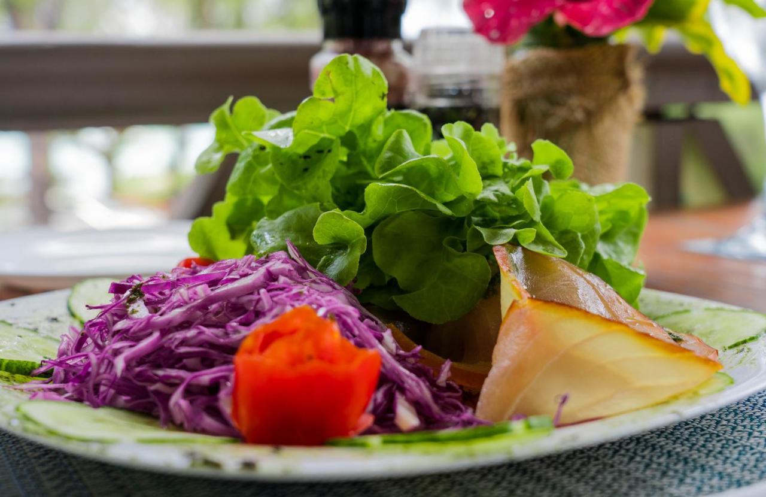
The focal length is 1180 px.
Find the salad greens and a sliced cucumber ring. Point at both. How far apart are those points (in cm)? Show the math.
Salad greens: pixel (404, 196), depth ≈ 43.0 cm
Sliced cucumber ring: pixel (103, 423), depth ≈ 34.1 cm
Gap in the image plane ≈ 11.2 cm
Depth gap = 43.0 - 34.1 = 8.9 cm
Straight-line distance = √(gap in the image plane² + depth gap²) = √(11.2² + 8.9²) = 14.3 cm
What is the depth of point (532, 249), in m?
0.43
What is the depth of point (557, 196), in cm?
47.1
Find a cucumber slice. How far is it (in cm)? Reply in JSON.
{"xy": [454, 434], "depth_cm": 32.4}
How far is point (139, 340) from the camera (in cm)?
40.5
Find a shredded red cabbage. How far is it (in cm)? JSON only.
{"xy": [203, 343], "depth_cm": 39.0}
